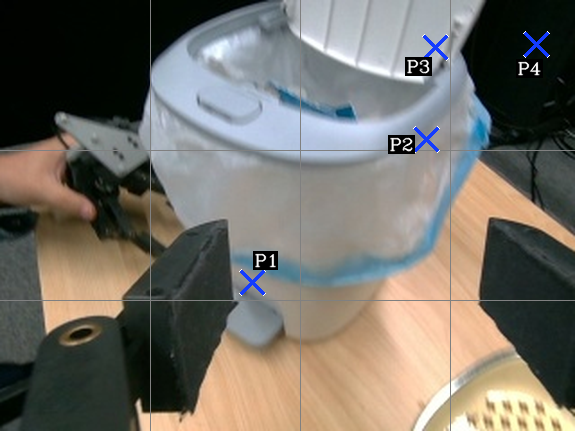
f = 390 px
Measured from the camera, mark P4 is 145 cm away.
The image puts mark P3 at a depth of 27 cm.
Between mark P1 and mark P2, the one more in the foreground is mark P2.
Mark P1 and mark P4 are 168 cm apart.
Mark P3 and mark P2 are 9 cm apart.
